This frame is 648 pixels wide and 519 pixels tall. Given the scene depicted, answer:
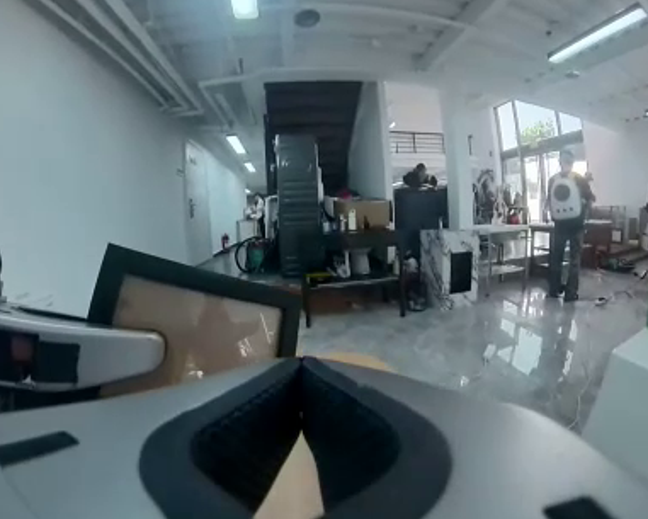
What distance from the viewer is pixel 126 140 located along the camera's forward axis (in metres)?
1.877

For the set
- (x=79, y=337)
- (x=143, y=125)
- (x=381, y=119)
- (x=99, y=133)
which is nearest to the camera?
(x=79, y=337)

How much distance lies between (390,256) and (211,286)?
2.883m

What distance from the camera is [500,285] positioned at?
306.6 cm

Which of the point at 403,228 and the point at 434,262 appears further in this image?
the point at 403,228

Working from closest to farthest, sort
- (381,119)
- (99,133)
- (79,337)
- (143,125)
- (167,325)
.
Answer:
(79,337) → (167,325) → (99,133) → (143,125) → (381,119)

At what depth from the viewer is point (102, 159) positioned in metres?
1.583

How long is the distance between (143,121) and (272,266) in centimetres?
234.2

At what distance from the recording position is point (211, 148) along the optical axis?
4.207 m

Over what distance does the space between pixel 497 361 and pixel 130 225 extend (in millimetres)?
3215

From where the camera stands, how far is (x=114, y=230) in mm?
1801

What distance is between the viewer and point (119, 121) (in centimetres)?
173.4

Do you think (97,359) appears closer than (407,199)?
Yes

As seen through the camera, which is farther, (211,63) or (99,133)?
(211,63)

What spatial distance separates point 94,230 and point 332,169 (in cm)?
349.0

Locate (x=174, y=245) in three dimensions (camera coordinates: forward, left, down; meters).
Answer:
(2.979, 1.922, -0.151)

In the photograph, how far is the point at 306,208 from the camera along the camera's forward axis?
282.0cm

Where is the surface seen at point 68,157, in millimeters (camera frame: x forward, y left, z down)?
(1213, 1781, -683)

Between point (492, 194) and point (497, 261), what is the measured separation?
1.024 metres

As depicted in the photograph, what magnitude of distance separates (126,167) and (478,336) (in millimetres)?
3448

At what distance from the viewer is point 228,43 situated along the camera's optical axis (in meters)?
1.790

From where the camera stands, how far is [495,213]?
10.241 ft

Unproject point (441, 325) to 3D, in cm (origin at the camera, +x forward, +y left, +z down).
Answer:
(217.1, -103.6, 59.3)
